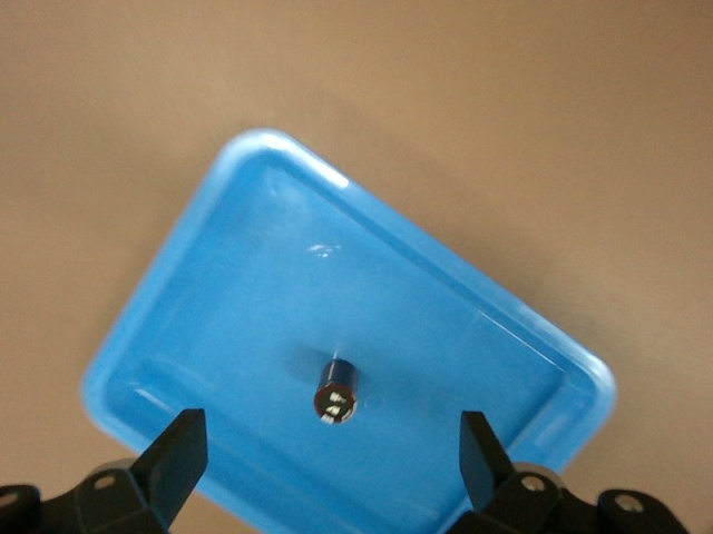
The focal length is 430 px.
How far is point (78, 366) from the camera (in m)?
0.348
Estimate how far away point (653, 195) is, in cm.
31.3
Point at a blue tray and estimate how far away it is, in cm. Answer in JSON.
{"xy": [285, 269], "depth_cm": 32.9}
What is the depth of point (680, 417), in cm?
34.4
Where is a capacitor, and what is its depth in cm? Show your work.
Pixel: (335, 397)
Edge pixels: (317, 390), (356, 392)
Size in pixels = sqrt((356 - 317)^2 + (392 - 390)^2) = 39 px
True size ≈ 2.7 cm
Depth = focal length * true size / size in pixels = 430 * 2.7 / 39 = 29.8 cm
